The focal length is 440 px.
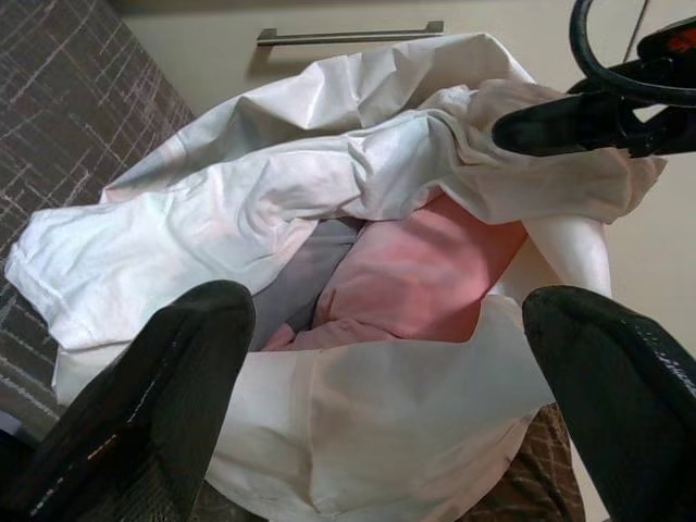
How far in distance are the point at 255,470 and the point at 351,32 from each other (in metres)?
0.417

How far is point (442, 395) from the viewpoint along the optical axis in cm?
21.7

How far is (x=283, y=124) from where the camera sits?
39.7cm

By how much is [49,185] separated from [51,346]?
0.135 metres

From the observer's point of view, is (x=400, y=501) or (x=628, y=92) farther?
(x=400, y=501)

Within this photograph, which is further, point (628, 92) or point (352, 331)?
point (352, 331)

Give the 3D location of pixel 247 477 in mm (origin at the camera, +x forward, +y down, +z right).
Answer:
(280, 137, -67)

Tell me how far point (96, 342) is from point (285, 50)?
14.54 inches

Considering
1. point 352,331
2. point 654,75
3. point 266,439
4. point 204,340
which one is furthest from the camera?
point 352,331

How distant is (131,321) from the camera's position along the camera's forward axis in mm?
294

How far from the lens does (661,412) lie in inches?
2.38

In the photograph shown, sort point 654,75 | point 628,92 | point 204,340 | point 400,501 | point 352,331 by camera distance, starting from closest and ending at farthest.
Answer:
point 204,340 < point 628,92 < point 654,75 < point 400,501 < point 352,331

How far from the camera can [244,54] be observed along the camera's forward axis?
50.2 cm

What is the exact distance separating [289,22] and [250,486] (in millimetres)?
446

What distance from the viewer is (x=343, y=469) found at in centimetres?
24.1

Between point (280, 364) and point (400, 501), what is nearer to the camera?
point (280, 364)

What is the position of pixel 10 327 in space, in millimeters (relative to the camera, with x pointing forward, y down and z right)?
(314, 47, -245)

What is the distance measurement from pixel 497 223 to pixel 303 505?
0.789 ft

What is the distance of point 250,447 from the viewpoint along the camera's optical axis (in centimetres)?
23.8

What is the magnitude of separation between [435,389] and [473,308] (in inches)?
4.88

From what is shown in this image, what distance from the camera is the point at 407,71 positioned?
1.257ft

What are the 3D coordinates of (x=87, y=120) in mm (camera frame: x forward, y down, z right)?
(408, -134, -247)

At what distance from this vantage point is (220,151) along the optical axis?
390mm
